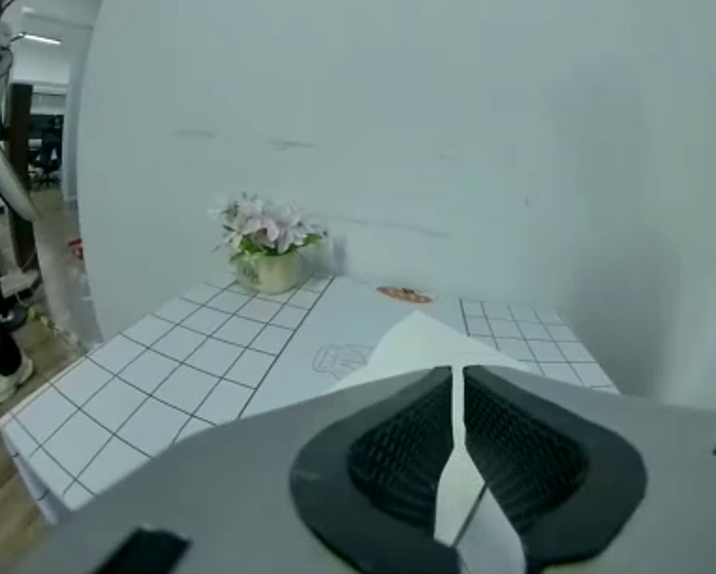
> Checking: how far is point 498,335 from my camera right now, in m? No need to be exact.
Depth: 0.52 m.
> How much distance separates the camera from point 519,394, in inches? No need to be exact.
Around 3 in.
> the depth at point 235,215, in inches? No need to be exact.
Looks like 20 in.
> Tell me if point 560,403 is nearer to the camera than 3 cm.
No
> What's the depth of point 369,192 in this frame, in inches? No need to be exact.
Its depth is about 25 in.
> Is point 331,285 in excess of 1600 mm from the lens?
No
